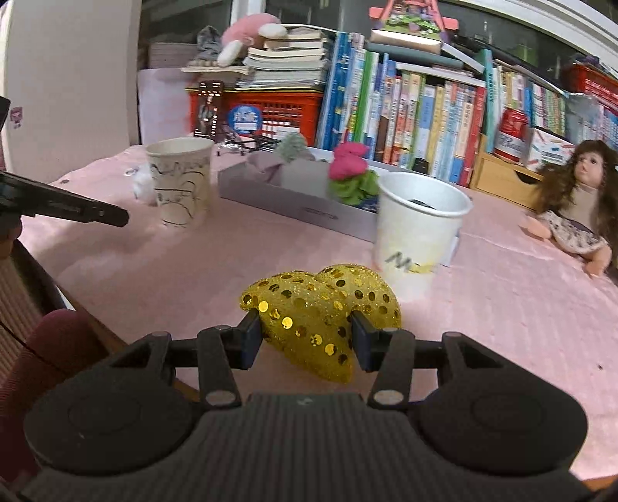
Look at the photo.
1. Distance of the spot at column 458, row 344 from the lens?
7.9cm
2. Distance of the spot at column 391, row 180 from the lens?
22.4cm
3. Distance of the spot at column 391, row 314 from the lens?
15.1cm
